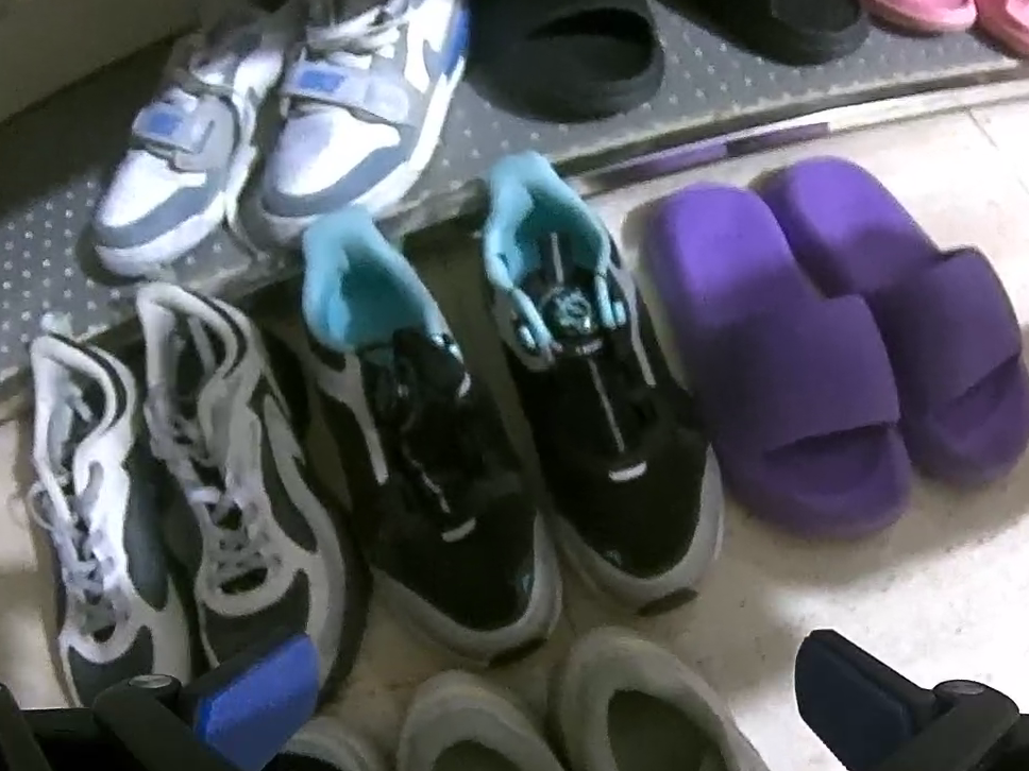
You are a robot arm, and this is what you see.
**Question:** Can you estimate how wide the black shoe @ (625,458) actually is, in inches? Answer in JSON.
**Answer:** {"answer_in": 3.1}

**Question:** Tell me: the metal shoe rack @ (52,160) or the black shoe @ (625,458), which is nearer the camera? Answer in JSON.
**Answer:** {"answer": "black shoe"}

